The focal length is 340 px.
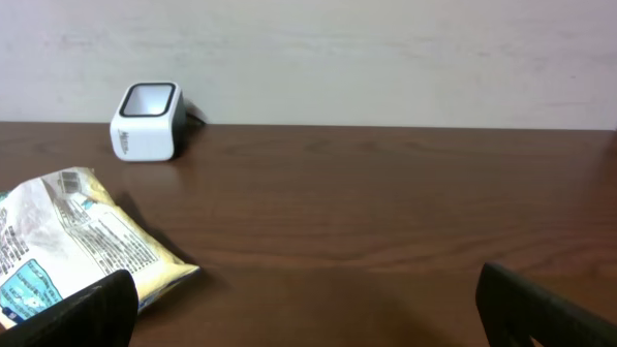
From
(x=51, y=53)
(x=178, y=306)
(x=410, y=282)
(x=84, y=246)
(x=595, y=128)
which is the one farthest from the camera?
(x=595, y=128)

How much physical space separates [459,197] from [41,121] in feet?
2.40

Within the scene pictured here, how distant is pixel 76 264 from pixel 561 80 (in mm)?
718

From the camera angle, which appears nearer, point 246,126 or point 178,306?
point 178,306

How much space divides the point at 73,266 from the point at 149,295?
0.06 metres

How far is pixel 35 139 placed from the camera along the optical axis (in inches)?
21.68

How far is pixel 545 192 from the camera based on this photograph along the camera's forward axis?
443mm

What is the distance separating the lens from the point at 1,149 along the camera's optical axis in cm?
52.0

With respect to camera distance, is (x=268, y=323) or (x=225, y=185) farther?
(x=225, y=185)

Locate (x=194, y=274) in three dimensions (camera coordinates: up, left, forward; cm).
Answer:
(-9.5, 10.7, 31.2)

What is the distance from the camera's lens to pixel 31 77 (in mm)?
576

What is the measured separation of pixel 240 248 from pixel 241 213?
6.0 centimetres

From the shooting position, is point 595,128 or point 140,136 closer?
point 140,136

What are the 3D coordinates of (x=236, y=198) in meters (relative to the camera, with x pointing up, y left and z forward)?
(-0.032, 0.091, 0.418)

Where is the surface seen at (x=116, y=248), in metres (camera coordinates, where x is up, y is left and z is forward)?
(-0.058, 0.149, 0.255)

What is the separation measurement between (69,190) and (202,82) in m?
0.32

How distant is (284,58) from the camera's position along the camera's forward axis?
557 mm

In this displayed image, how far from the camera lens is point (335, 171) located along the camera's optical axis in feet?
1.57

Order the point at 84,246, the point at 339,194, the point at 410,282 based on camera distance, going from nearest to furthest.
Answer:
1. the point at 84,246
2. the point at 410,282
3. the point at 339,194

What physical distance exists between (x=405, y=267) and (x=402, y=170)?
0.19 meters

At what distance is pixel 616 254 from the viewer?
1.136 ft

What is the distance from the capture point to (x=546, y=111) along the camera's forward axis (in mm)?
599

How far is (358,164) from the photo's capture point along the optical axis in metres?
0.50
